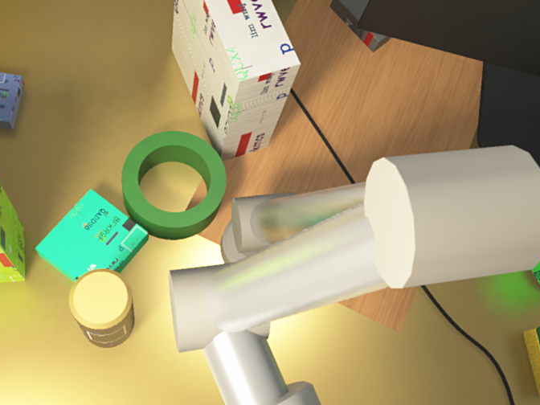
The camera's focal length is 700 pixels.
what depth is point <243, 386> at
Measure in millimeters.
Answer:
440
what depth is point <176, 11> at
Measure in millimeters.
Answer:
761
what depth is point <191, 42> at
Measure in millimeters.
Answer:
742
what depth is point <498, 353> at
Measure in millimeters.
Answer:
787
